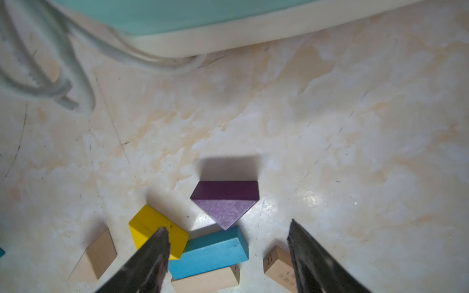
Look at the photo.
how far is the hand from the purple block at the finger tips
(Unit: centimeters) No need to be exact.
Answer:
The gap between the jaw tips and the purple block is about 4 centimetres.
